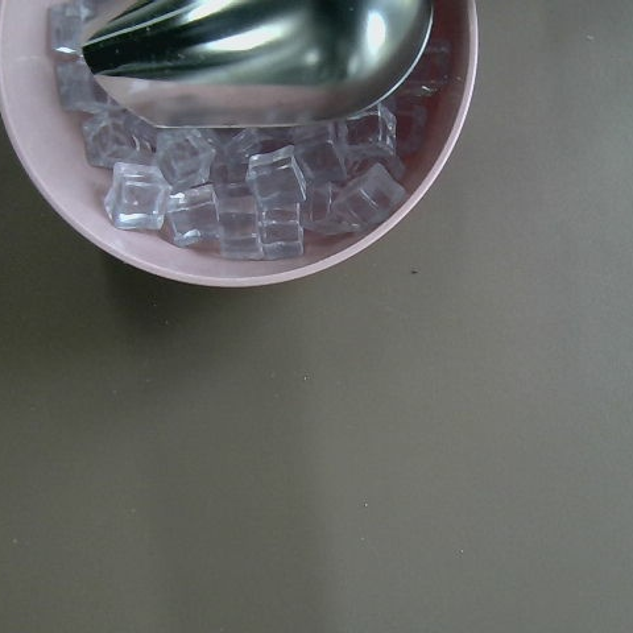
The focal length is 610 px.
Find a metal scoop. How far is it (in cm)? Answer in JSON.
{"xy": [185, 62], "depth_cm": 25.0}
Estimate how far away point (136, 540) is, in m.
0.34
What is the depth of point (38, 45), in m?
0.27
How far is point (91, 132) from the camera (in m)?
0.29
